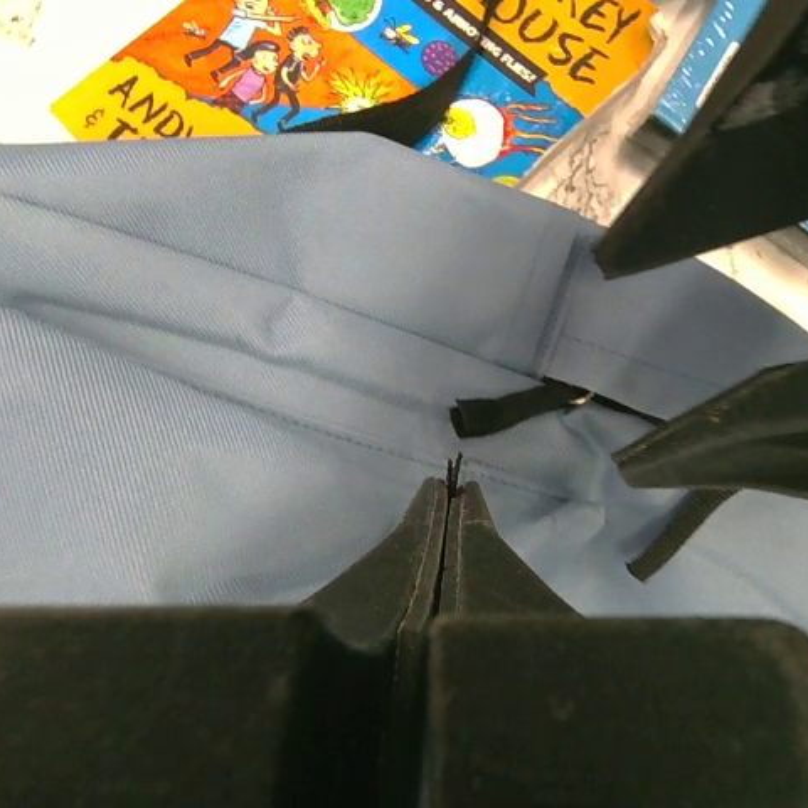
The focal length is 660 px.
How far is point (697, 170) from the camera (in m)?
0.15
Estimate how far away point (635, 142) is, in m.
0.28
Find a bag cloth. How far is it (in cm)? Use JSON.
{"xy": [212, 344], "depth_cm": 18.7}
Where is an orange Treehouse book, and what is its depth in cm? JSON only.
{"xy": [224, 66], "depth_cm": 23.7}
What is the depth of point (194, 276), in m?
0.18
